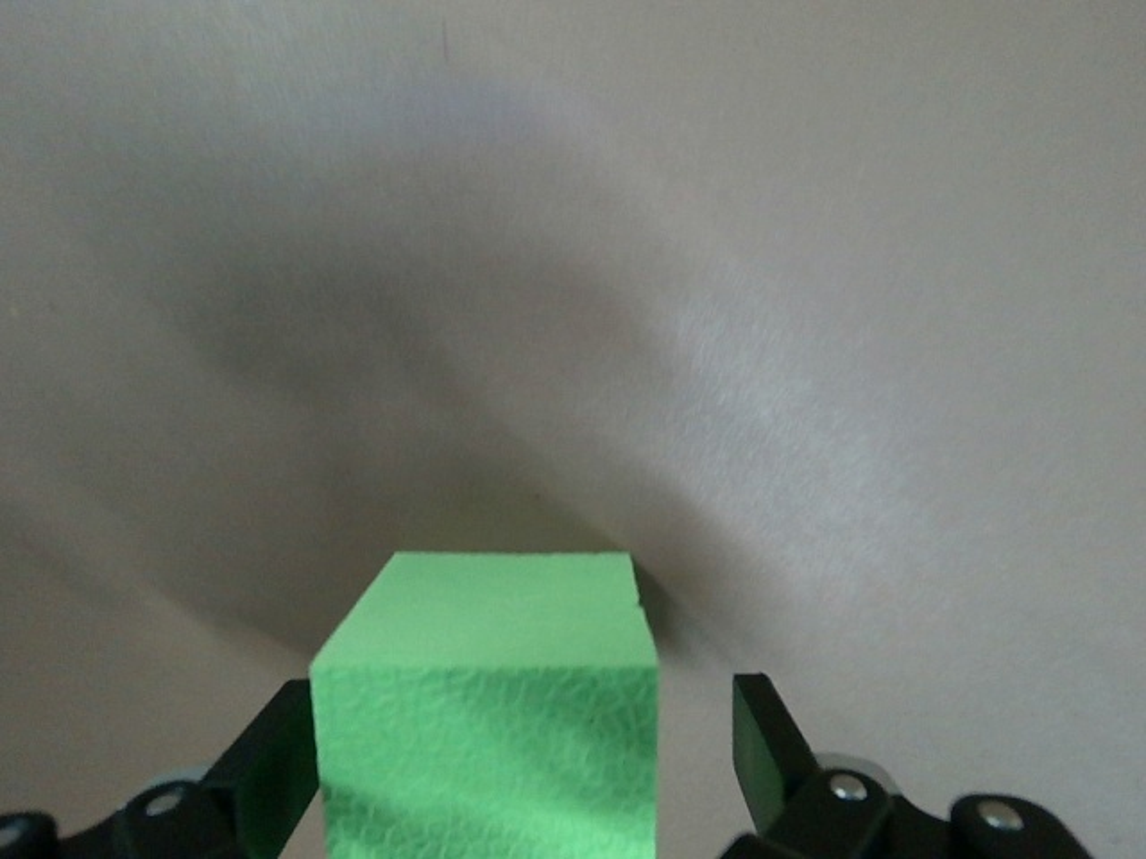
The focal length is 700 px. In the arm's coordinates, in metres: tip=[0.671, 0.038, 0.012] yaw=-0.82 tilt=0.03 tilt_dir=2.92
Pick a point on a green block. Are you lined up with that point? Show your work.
Green block: at (486, 718)
Going straight down, the gripper lands at: (531, 684)
Gap right in the picture ~ -0.004 m
Gap up in the picture ~ 0.018 m (measured in the arm's xy plane; from this camera angle, the point appears below the landing spot)
Picture right, in the arm's axes = (cos(yaw), sin(yaw)) = (cos(-0.82), sin(-0.82)) = (0.682, -0.731)
Picture up, in the arm's axes = (-sin(yaw), cos(yaw)) = (0.731, 0.682)
Move = gap right * picture right + gap up * picture up = -0.004 * (0.682, -0.731) + 0.018 * (0.731, 0.682) = (0.010, 0.015) m
New position = tip + move = (0.671, 0.038) + (0.010, 0.015) = (0.681, 0.053) m
Length of the move = sqrt(0.010**2 + 0.015**2) = 0.018 m
Lined up (within 0.02 m)? 0.018 < 0.02, so yes
